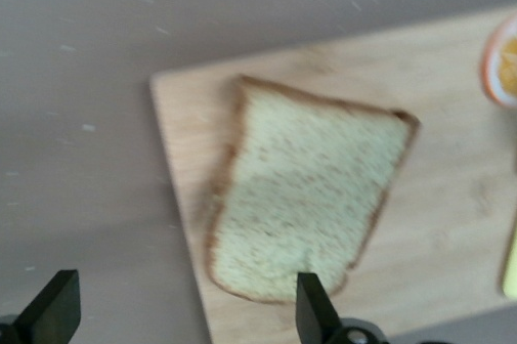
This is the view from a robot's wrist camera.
Input: Which way, left or right, should you tell someone standing in front of the camera and facing it to turn so the wooden cutting board near (427, 270) is straight ahead? Format: JSON
Output: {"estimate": "left"}
Input: Which half of the frame is the worse place to drop a tool that must not touch the part of the wooden cutting board near (427, 270), right or left? Format: JSON
Output: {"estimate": "right"}
